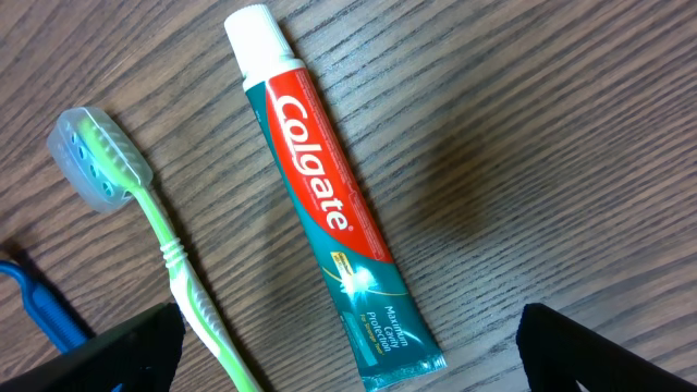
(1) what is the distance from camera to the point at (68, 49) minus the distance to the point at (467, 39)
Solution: about 2.0 centimeters
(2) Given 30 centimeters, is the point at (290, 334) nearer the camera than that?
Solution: yes
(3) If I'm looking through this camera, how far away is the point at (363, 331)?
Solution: about 13.0 centimeters
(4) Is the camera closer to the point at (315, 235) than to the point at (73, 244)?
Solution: yes
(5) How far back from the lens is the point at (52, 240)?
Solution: about 15.7 centimeters
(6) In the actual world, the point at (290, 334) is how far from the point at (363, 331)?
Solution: about 3.7 centimeters
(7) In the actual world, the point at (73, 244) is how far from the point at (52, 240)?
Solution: about 1.0 centimeters
